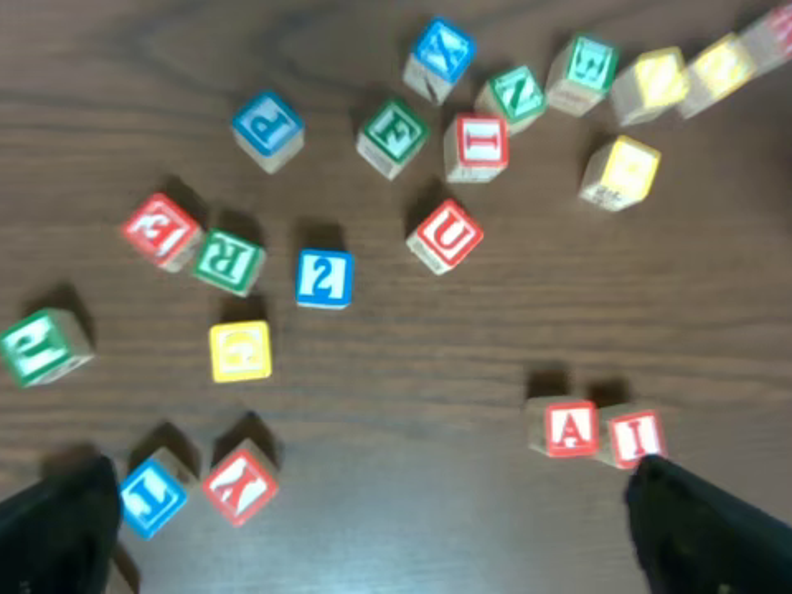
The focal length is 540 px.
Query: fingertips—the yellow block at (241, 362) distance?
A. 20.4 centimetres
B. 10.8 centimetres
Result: A
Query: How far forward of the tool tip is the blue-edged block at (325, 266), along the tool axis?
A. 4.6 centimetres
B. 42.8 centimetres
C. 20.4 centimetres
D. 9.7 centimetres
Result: C
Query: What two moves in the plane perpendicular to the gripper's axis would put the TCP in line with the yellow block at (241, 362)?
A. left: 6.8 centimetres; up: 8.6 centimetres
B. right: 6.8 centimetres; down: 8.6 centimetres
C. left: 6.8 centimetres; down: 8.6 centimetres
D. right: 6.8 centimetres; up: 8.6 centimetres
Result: C
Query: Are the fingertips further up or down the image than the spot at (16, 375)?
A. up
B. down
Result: B
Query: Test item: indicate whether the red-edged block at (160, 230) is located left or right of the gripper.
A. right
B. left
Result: B
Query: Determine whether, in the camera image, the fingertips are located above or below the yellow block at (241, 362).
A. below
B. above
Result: A
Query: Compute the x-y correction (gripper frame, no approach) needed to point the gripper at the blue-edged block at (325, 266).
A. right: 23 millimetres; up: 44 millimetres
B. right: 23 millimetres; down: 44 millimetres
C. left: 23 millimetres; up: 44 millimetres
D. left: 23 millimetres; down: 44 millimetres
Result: D
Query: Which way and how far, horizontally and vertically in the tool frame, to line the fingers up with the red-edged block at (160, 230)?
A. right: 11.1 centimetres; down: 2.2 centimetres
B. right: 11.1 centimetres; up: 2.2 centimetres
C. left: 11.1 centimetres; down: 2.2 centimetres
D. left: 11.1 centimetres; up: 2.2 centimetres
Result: C
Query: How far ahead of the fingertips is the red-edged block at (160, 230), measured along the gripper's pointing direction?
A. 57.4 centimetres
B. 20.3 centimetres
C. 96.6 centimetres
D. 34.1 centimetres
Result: B
